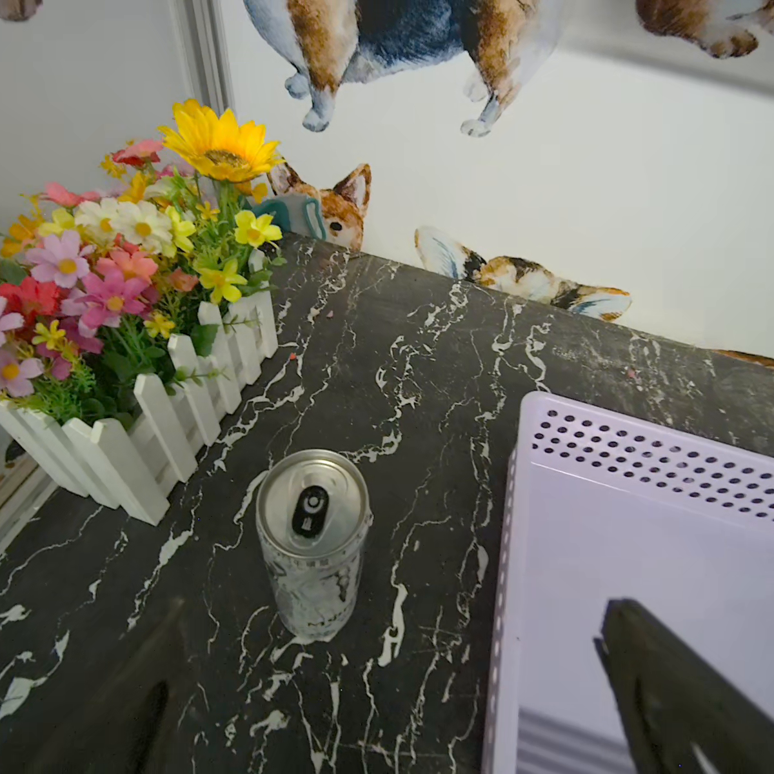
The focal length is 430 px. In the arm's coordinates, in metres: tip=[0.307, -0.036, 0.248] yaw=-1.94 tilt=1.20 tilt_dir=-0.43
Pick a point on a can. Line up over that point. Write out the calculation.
Can: pixel (313, 514)
Where the gripper would land: (348, 732)
Error right in the image ≈ -0.029 m
Error up in the image ≈ 0.067 m
Image right, in the arm's axes = (cos(yaw), sin(yaw)) = (cos(-1.94), sin(-1.94)) = (-0.361, -0.933)
Image up, in the arm's axes = (-sin(yaw), cos(yaw)) = (0.933, -0.361)
Move = error right · image right + error up · image up = -0.029 · (-0.361, -0.933) + 0.067 · (0.933, -0.361) = (0.073, 0.003) m
Target = tip + move = (0.307, -0.036) + (0.073, 0.003) = (0.380, -0.033) m
Distance to move = √(0.073² + 0.003²) = 0.073 m
Lined up to begin with (within 0.02 m)? 0.073 ≥ 0.02, so no
